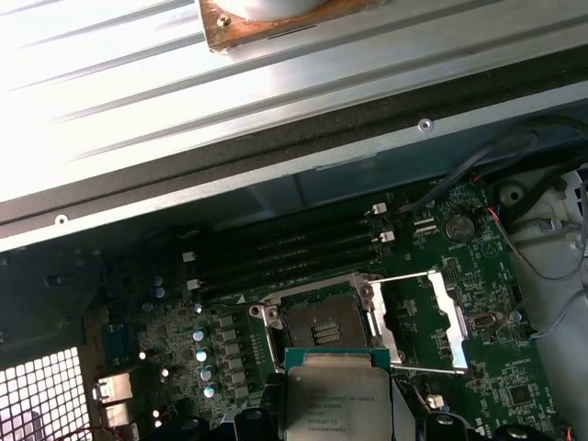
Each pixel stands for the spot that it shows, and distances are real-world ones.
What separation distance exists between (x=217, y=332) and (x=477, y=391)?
191 mm

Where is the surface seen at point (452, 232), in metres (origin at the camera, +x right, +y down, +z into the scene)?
(0.114, 0.006, 0.263)

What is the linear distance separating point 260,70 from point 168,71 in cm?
8.3

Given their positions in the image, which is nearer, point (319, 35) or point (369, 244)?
point (369, 244)

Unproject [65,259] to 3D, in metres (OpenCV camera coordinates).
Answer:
(-0.133, 0.021, 0.211)

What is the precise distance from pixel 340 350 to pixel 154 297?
6.86 inches

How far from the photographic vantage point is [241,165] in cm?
13.2

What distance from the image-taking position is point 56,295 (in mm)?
204

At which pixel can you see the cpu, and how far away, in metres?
[336, 395], 0.148 metres

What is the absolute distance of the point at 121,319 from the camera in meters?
0.28

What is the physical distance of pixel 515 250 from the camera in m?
0.24

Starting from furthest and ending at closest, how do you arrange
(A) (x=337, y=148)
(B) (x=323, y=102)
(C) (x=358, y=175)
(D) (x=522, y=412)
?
(B) (x=323, y=102)
(D) (x=522, y=412)
(C) (x=358, y=175)
(A) (x=337, y=148)

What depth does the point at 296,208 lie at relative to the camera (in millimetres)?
262

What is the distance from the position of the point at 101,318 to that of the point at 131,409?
0.07 m

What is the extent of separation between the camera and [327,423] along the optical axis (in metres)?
0.15

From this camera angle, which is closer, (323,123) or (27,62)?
(323,123)

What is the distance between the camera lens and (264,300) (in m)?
0.27

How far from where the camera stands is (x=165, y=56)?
326mm
